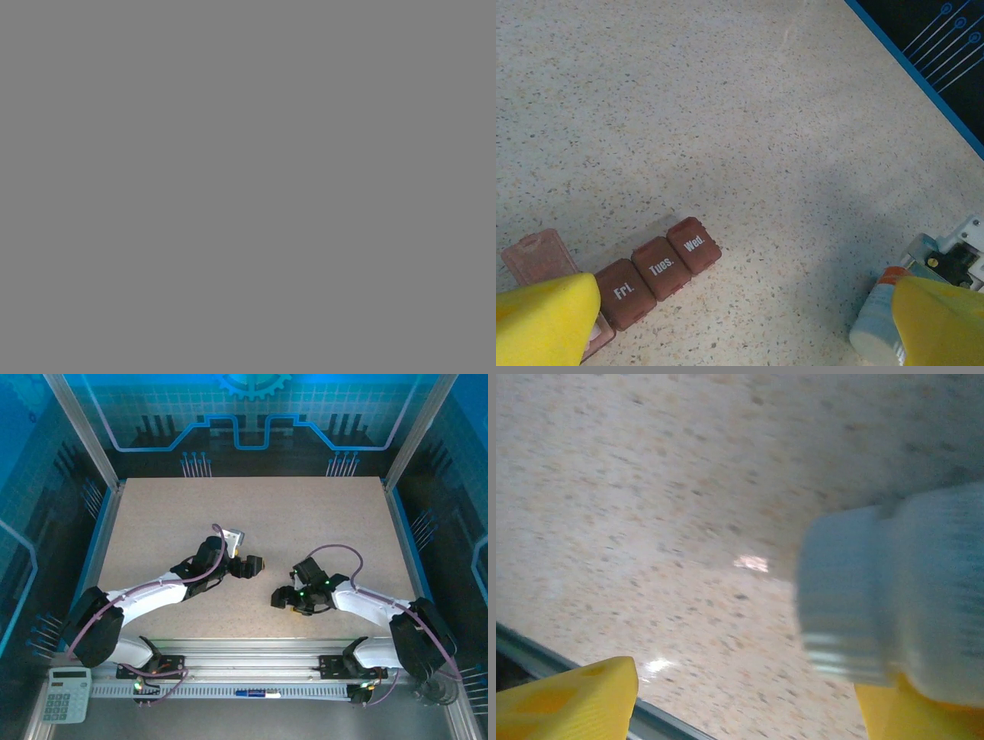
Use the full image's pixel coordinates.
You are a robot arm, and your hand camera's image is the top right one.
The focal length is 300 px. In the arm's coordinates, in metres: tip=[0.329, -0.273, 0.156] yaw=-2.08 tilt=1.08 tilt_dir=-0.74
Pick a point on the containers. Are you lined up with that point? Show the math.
Containers: at (659, 267)
Where the gripper would land if lowered straight down: (664, 332)
Gap right in the image ≈ -0.012 m
Gap up in the image ≈ 0.038 m
Image right, in the arm's axes = (cos(yaw), sin(yaw)) = (cos(-2.08), sin(-2.08)) = (-0.487, -0.873)
Image up, in the arm's axes = (-sin(yaw), cos(yaw)) = (0.873, -0.487)
Move = gap right × image right + gap up × image up = -0.012 × (-0.487, -0.873) + 0.038 × (0.873, -0.487) = (0.039, -0.008) m
Target = tip + move = (0.329, -0.273) + (0.039, -0.008) = (0.368, -0.281) m
Length of the move = √(0.039² + (-0.008)²) = 0.040 m
Lined up (within 0.02 m)? 0.040 ≥ 0.02, so no
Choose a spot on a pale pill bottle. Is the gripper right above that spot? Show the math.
Pale pill bottle: at (873, 329)
Where the gripper would land if lowered straight down: (664, 332)
Gap right in the image ≈ 0.155 m
Gap up in the image ≈ 0.007 m
Image right, in the arm's axes = (cos(yaw), sin(yaw)) = (cos(-2.08), sin(-2.08)) = (-0.487, -0.873)
Image up, in the arm's axes = (-sin(yaw), cos(yaw)) = (0.873, -0.487)
Move = gap right × image right + gap up × image up = 0.155 × (-0.487, -0.873) + 0.007 × (0.873, -0.487) = (-0.069, -0.139) m
Target = tip + move = (0.329, -0.273) + (-0.069, -0.139) = (0.260, -0.412) m
Length of the move = √((-0.069)² + (-0.139)²) = 0.155 m
Lined up (within 0.02 m)? 0.155 ≥ 0.02, so no
